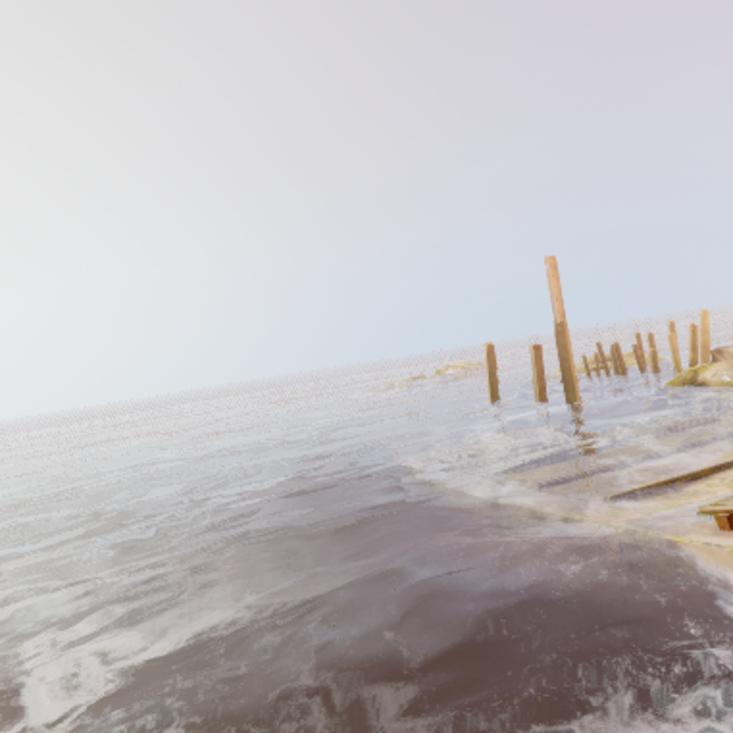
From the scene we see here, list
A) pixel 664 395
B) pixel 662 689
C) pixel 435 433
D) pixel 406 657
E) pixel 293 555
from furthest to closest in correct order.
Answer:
pixel 435 433, pixel 664 395, pixel 293 555, pixel 406 657, pixel 662 689

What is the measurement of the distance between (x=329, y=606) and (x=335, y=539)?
3377mm

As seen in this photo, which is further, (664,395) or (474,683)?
(664,395)

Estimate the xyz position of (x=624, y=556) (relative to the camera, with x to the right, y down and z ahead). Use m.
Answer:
(2.97, 2.16, 7.04)

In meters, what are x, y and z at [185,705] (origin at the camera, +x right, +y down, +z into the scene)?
(-1.82, 3.44, 6.67)

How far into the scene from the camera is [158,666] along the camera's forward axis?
25.9 feet

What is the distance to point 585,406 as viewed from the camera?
83.9ft

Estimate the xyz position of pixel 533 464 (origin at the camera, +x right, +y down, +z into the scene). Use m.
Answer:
(3.42, 1.96, 12.42)

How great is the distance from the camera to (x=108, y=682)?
7492 millimetres

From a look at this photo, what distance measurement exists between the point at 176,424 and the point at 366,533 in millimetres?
56467

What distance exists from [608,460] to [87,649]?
8.85m

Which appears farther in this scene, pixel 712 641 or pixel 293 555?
pixel 293 555

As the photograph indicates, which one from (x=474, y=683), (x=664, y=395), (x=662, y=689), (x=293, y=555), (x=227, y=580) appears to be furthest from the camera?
(x=664, y=395)

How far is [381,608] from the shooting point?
8676 millimetres

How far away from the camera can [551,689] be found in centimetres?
567

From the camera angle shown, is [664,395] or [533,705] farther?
[664,395]

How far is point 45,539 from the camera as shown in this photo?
691 inches

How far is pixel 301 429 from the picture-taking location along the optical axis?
3649 centimetres

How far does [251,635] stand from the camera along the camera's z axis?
28.3 feet

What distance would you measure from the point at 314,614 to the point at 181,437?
3892 cm

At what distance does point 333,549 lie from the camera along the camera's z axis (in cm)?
1188

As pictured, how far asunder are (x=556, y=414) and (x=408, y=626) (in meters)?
18.4

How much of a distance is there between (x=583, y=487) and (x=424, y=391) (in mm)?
43108
